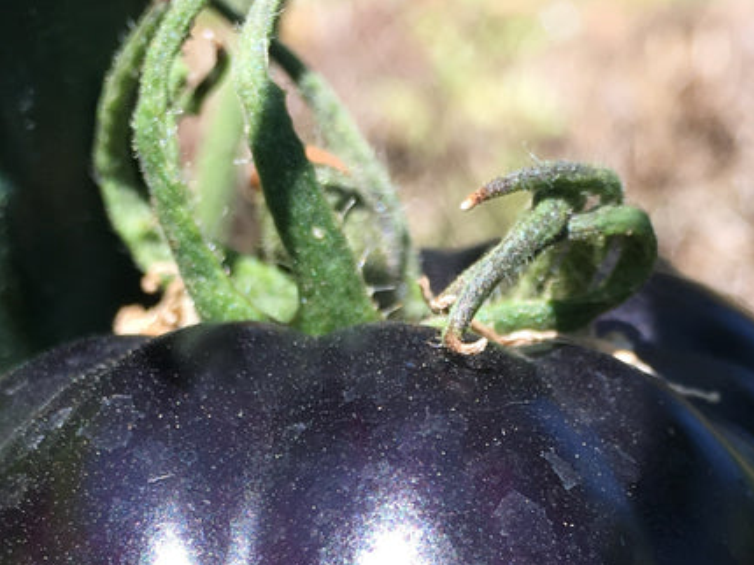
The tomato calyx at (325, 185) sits 23.4 cm from the camera.
